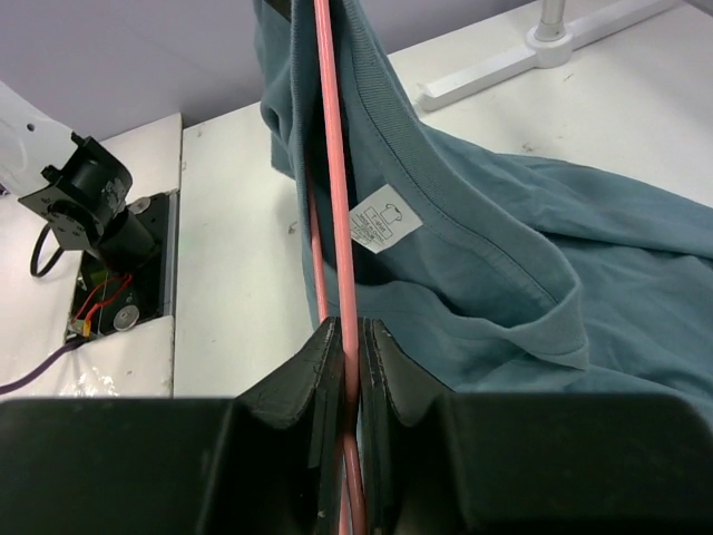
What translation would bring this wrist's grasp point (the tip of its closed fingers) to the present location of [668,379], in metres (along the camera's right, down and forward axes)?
(0.207, 0.054, 0.135)

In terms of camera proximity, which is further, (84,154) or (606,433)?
(84,154)

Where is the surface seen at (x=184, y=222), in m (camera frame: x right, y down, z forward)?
(-0.208, -0.054, 0.540)

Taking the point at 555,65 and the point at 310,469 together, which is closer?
the point at 310,469

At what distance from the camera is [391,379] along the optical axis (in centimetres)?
8.8

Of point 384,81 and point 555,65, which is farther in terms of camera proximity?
point 555,65

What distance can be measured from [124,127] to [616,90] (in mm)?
691

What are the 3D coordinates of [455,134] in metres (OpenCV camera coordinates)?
(0.121, -0.155, 0.518)

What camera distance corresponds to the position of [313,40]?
0.15 metres

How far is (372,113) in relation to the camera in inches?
6.27

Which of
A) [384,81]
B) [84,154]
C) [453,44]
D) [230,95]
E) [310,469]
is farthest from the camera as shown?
[230,95]

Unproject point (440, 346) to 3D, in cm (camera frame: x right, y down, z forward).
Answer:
(5.9, 5.4, 29.4)

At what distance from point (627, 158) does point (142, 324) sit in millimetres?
525

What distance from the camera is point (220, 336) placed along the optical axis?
42.7 cm

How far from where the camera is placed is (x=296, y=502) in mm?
61

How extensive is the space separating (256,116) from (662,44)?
530 mm

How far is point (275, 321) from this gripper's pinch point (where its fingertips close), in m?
0.28

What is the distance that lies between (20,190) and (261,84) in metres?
0.40

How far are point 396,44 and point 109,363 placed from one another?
591mm

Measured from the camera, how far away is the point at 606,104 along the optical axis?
0.49m

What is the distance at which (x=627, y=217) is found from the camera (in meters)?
0.36

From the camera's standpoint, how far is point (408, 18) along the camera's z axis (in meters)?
0.65

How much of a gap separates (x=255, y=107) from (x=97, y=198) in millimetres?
316

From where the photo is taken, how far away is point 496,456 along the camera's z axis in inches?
1.20

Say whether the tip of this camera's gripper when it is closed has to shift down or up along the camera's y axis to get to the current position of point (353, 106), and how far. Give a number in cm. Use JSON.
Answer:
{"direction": "up", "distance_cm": 7.8}

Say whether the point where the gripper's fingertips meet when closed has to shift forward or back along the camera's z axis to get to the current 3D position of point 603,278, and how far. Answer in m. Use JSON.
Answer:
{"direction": "forward", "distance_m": 0.183}

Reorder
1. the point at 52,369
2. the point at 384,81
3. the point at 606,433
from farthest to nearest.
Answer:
1. the point at 52,369
2. the point at 384,81
3. the point at 606,433
